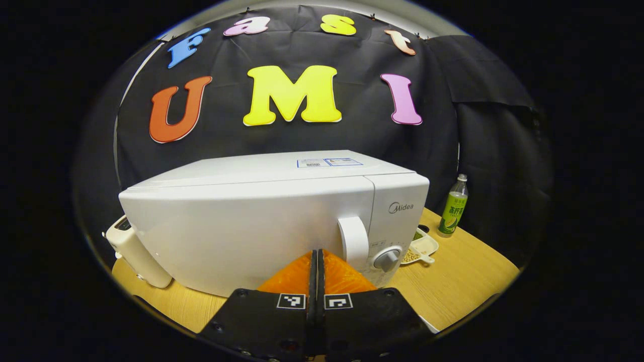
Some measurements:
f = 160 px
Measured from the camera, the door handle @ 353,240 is 11.5 centimetres away.
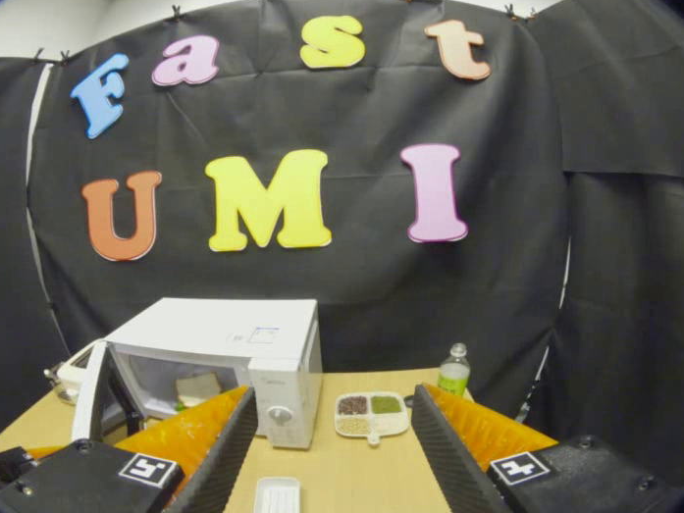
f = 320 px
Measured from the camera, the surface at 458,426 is 10.0 centimetres away.
